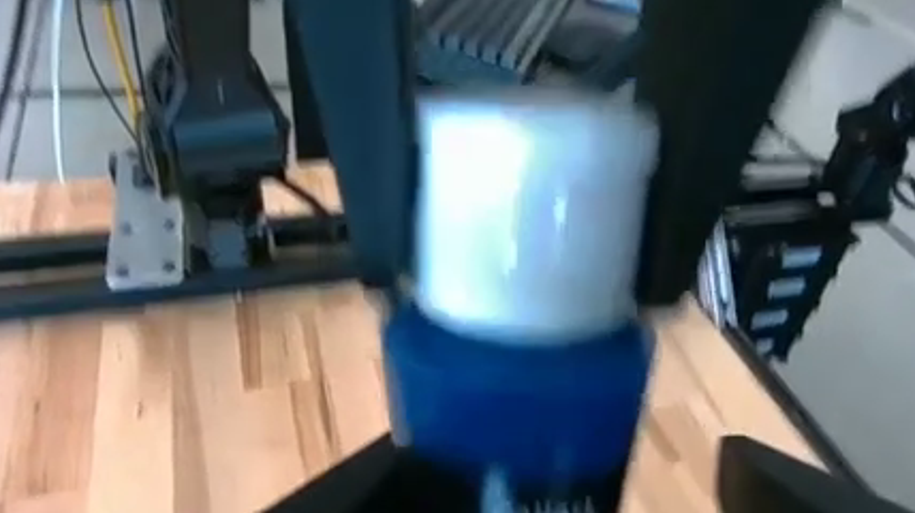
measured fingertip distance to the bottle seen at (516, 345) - 0.04 m
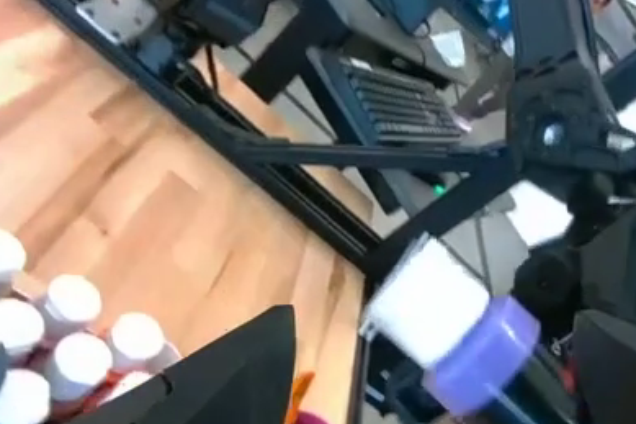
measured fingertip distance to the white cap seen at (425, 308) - 0.03 m
